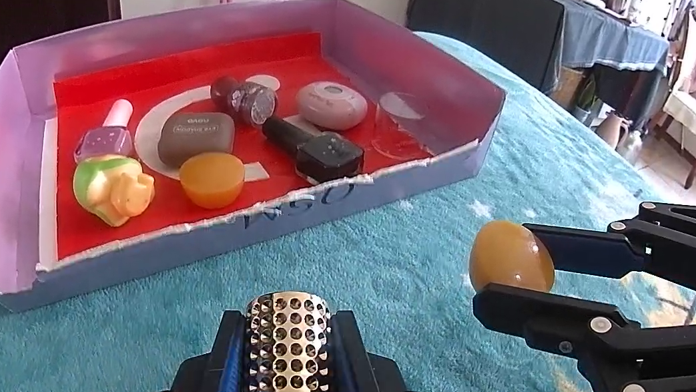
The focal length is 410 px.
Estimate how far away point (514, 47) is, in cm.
103.2
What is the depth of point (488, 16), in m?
1.087
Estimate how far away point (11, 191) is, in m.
0.215
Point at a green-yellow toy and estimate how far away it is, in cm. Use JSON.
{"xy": [111, 189], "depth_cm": 19.6}
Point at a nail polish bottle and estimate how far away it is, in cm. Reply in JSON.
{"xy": [108, 130], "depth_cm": 25.3}
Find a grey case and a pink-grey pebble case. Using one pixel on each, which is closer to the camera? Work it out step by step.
Grey case: pixel (195, 135), depth ~ 25.2 cm
Pink-grey pebble case: pixel (330, 105), depth ~ 28.0 cm
Comparison: 25.2 < 28.0
Answer: grey case
